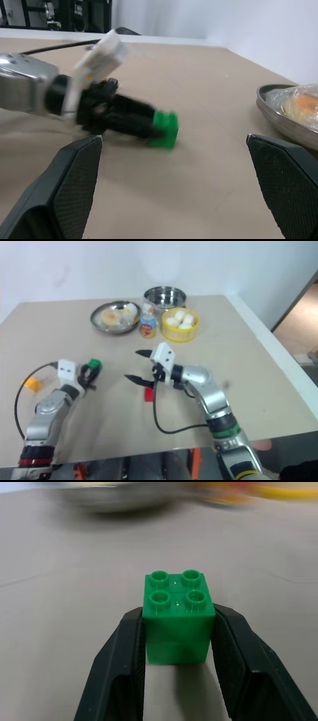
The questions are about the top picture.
<question>Which would the camera see as farther away: point (x=270, y=159) or the metal plate seen at (x=290, y=123)?</question>
<answer>the metal plate seen at (x=290, y=123)</answer>
<question>Between point (x=94, y=174) and point (x=297, y=219), which is at greater depth?</question>
<answer>point (x=94, y=174)</answer>
<question>Depth to point (x=116, y=64), please. I need it in millimeters. A rough figure will do. Say it as you would aloud.</question>
<answer>two hundred twenty-two millimetres</answer>
